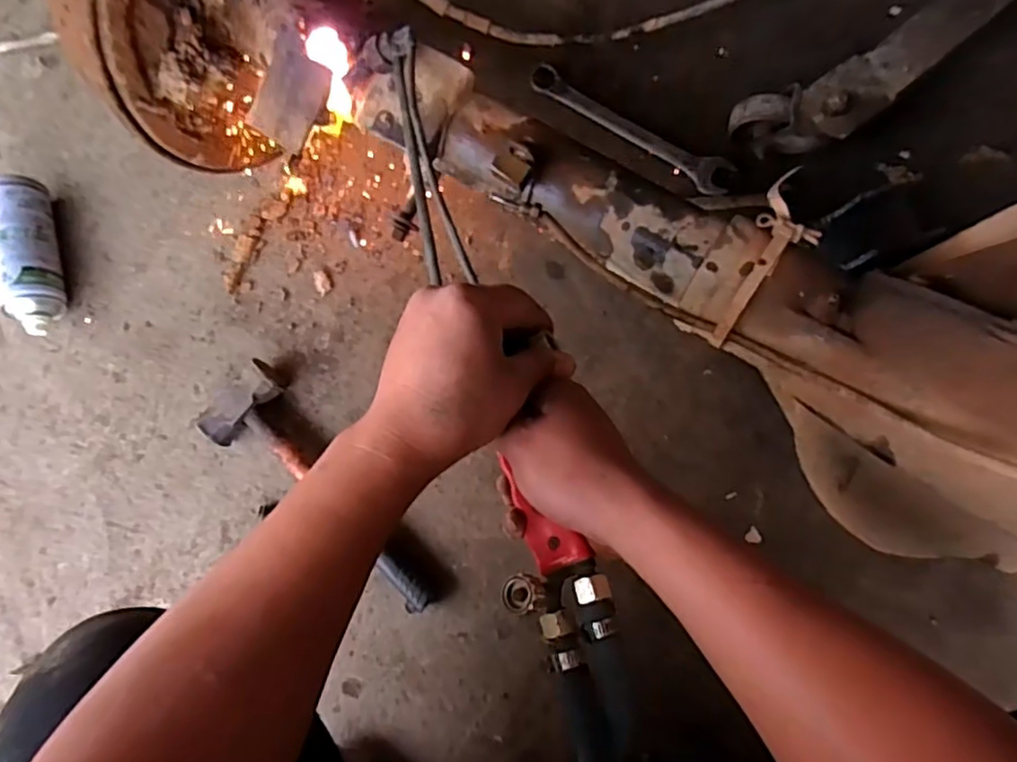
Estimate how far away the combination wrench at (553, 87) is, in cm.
71.1
